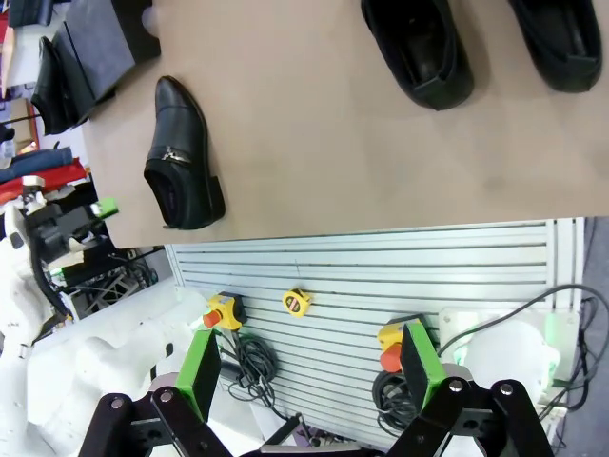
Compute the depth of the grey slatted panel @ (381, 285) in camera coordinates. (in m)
0.611 meters
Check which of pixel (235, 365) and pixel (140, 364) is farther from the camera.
Pixel (235, 365)
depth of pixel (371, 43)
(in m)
0.344 meters
